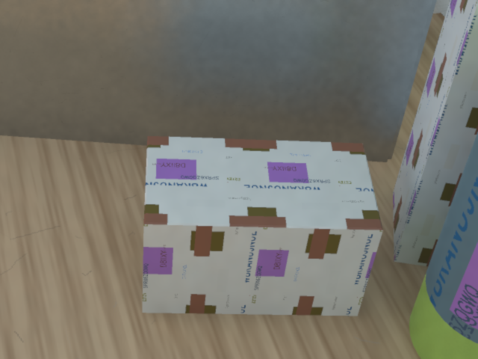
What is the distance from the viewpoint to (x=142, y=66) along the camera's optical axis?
53.8 centimetres

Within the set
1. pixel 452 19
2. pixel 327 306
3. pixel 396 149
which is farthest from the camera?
pixel 396 149

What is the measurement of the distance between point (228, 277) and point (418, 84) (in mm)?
275

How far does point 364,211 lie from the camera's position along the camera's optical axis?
450 millimetres

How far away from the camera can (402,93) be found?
551 millimetres

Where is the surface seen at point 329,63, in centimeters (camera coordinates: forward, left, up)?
(53.5, -5.7, 7.2)

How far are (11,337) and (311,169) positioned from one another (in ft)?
0.611

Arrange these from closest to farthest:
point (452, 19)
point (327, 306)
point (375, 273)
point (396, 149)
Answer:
point (452, 19) → point (327, 306) → point (375, 273) → point (396, 149)

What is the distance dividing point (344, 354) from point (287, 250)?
72 millimetres

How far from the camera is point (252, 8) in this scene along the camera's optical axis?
0.508 metres

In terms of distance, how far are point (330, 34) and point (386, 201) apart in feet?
0.391

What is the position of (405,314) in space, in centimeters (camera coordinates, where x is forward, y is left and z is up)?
(49.7, -9.7, -7.8)

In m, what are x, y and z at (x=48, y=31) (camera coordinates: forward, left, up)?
(0.520, 0.116, 0.090)

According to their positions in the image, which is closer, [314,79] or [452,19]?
[452,19]

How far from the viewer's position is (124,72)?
1.775ft

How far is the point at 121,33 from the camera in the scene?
0.521 metres

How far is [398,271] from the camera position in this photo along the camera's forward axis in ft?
1.710

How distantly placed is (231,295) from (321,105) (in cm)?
15.2

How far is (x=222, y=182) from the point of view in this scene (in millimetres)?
457

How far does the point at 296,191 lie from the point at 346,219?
3.1 cm

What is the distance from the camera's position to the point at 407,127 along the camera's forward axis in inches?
24.49

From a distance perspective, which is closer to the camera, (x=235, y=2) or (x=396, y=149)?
(x=235, y=2)

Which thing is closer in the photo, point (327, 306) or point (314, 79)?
point (327, 306)
